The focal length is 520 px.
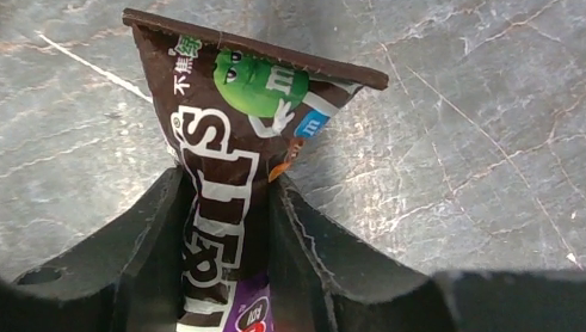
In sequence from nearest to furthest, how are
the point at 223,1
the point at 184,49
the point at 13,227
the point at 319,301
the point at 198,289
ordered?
the point at 319,301 < the point at 184,49 < the point at 198,289 < the point at 223,1 < the point at 13,227

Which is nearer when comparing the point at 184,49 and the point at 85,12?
the point at 184,49

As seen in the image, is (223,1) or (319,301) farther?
(223,1)

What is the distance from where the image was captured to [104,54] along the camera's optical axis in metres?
0.19

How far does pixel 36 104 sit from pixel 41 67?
0.050 ft

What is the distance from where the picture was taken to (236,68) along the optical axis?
11.6 centimetres

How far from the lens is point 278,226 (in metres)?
0.11

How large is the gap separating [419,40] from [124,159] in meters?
0.12

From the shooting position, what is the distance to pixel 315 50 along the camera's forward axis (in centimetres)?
18.5

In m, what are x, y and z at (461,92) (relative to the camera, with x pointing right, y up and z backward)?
(0.059, 0.026, -0.189)

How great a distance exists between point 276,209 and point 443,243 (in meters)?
0.11

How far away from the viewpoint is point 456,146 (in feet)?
0.64

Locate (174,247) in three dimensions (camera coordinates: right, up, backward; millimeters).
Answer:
(-26, -18, -114)

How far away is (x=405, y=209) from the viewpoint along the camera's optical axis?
203mm

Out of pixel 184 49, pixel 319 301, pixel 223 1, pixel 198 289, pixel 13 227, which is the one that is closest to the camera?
pixel 319 301

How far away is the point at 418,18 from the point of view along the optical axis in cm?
18.2

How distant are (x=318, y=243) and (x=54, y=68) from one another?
14.5 centimetres

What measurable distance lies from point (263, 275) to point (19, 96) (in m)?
0.13

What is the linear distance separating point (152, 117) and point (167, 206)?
9.4cm

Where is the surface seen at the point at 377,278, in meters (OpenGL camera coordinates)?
(0.011, -0.015, -0.074)

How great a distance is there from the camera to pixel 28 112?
0.19m

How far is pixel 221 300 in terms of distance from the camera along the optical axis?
0.14 m
